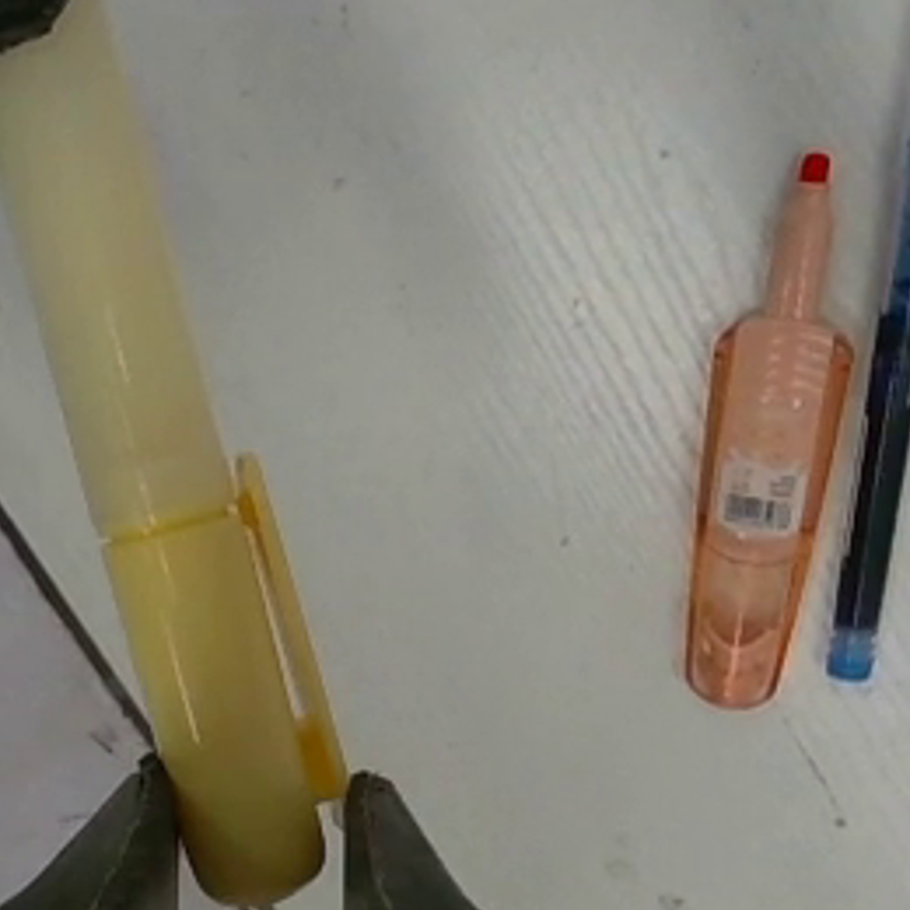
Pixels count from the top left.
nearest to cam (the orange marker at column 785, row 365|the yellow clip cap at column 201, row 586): the yellow clip cap
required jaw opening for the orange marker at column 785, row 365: 25 mm
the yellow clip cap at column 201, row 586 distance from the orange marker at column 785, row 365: 180 mm
